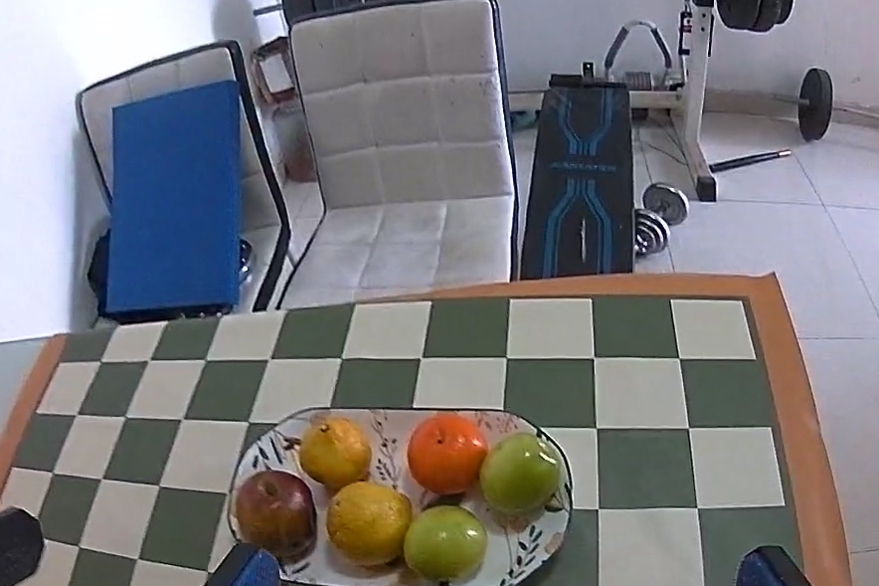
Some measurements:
To centre the red apple located at x=274, y=511 in the photo, should the camera be panned left or right?

left

To set a cup at the far right of the pair in the image, next to which object should it go, the green apple located at x=446, y=538 or the red apple located at x=274, y=511?

the green apple

